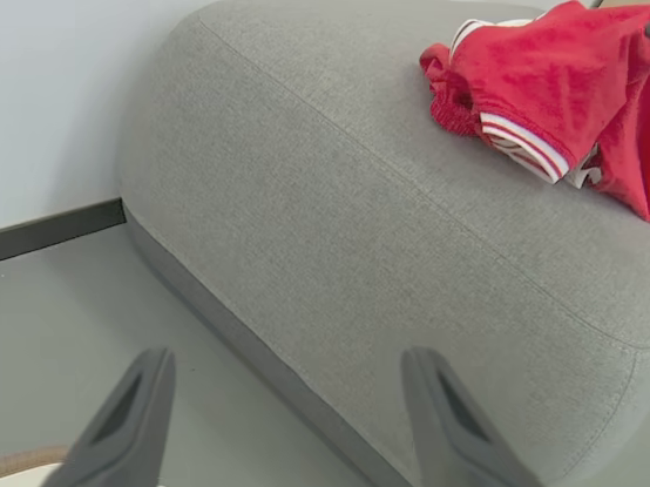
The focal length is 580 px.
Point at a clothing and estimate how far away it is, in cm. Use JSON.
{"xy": [553, 85], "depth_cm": 40.6}
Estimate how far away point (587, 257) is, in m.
0.426
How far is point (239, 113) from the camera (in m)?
0.506
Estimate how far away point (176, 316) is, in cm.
69.9
